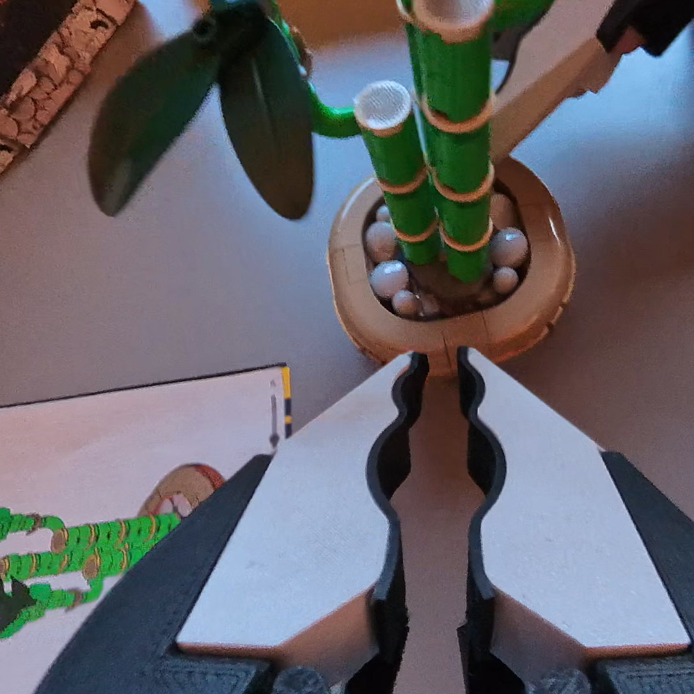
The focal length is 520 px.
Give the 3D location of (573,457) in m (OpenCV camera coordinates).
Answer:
(0.042, 0.021, 0.086)

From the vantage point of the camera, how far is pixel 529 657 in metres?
0.061

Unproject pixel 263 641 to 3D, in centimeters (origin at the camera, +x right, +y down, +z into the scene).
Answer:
(-1.0, 3.8, 6.4)

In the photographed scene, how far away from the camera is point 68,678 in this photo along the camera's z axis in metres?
0.065

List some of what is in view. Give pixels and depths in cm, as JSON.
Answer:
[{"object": "bamboo plant model", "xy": [451, 160], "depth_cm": 13.7}, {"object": "instruction booklet", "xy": [96, 540], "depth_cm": 25.6}, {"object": "grey counter", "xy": [96, 294], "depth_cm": 31.5}, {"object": "dark leaves", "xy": [153, 107], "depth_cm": 10.3}]

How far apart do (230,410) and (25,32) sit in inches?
9.79

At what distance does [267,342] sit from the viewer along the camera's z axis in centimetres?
27.4

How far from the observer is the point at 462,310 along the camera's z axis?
0.644 ft

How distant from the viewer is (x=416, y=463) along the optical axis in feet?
0.746

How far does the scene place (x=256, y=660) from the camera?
0.206ft

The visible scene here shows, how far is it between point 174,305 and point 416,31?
214mm

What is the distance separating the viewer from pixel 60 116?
0.375 m

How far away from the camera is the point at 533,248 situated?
0.631ft
